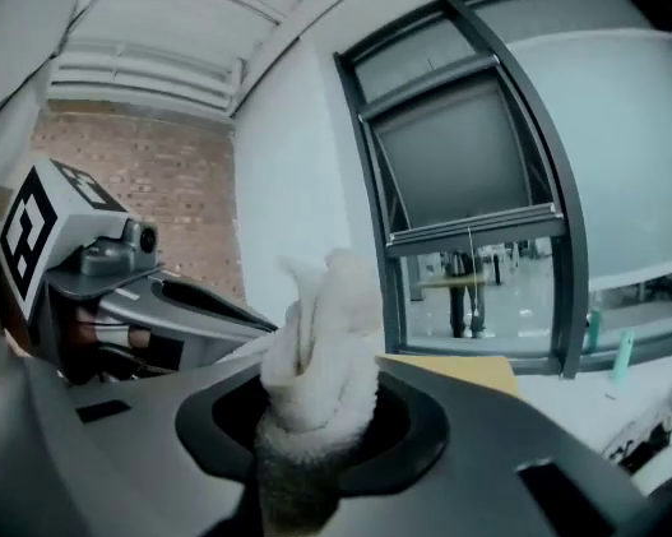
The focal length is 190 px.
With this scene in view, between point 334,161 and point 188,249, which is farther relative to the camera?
point 188,249

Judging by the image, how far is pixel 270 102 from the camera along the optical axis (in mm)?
1054

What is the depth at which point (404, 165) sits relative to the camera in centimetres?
105.7

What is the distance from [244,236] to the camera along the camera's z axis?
1355 mm

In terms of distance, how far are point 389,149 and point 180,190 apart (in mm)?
1468

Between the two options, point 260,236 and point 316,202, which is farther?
point 260,236

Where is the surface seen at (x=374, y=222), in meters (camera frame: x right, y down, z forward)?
(0.204, -0.240, 0.997)

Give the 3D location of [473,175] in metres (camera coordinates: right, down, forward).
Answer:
(0.752, -0.483, 0.868)

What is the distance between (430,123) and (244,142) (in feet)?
4.50

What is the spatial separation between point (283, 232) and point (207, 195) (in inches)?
30.10

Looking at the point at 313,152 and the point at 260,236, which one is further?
the point at 260,236

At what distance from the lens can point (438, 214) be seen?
1.04 meters

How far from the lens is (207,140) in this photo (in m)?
1.20

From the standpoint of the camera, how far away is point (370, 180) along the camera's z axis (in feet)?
3.24

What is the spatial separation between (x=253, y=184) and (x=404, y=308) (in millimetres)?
1339

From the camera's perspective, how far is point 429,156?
3.163 feet

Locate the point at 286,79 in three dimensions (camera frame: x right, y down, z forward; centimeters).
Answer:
(-30.9, -128.9, 94.6)

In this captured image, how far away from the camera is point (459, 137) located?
837 mm

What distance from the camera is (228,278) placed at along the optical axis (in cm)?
133.4

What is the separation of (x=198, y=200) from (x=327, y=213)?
1.03 m

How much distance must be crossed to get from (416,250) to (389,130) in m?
0.77
